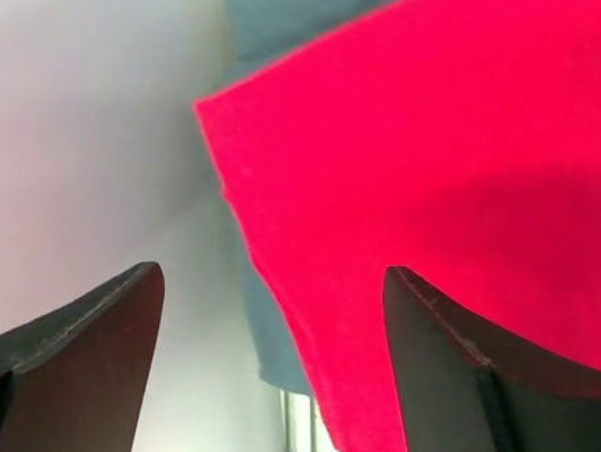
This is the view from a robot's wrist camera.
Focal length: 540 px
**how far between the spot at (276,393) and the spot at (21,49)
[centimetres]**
28.0 cm

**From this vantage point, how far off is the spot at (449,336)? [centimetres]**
9.5 cm

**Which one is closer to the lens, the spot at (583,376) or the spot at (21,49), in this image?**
the spot at (583,376)

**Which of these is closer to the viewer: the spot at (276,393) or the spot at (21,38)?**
the spot at (21,38)

